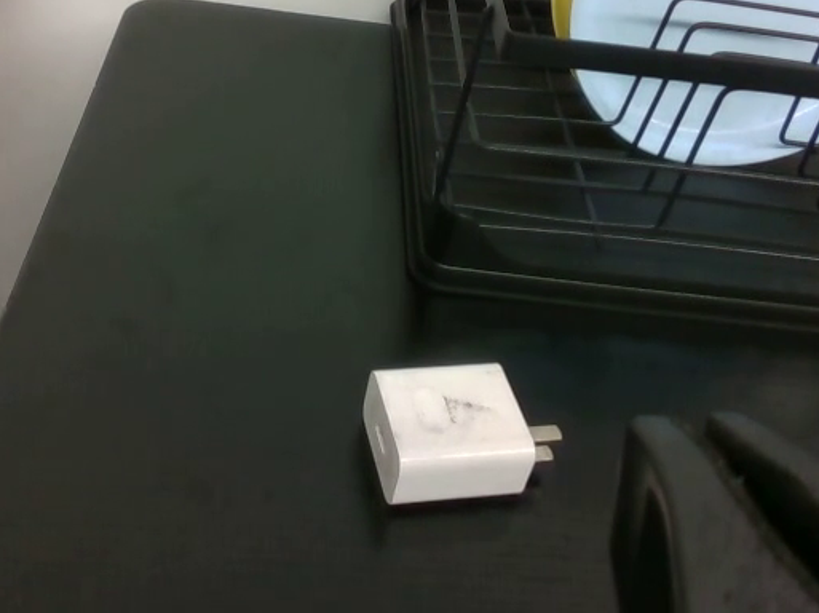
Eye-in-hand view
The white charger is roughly 0.06 meters across.
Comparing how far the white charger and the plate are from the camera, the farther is the plate.
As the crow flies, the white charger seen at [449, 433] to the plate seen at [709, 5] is 0.29 meters.
